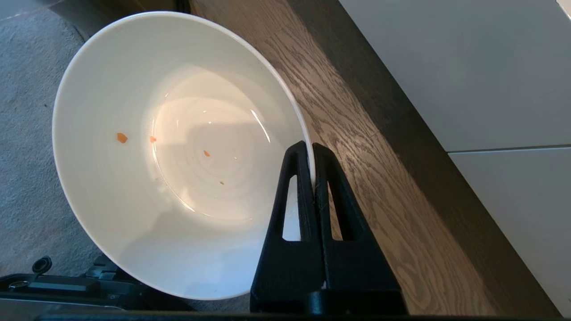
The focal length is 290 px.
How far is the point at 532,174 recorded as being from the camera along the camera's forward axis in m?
0.36

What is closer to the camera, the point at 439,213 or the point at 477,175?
the point at 477,175

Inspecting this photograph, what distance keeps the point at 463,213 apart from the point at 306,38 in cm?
51.2

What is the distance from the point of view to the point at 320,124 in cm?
62.9

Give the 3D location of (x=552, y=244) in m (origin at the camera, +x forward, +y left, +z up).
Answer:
(0.404, -0.373, -0.113)

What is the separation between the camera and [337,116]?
62.9 centimetres

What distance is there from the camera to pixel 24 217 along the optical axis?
62.0cm

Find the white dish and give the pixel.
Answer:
(134, 187)

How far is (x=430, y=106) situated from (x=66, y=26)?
76.6 cm

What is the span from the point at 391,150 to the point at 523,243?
0.902 ft

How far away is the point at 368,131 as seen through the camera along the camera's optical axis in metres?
0.63

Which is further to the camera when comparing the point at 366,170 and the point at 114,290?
the point at 366,170

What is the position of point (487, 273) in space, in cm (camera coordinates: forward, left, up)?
(61.9, -43.2, -23.5)

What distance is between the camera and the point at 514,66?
11.38 inches

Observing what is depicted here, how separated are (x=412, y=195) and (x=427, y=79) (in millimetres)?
281

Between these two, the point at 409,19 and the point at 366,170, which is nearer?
the point at 409,19

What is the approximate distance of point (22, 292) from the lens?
403mm

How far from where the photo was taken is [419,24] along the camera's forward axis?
14.75 inches
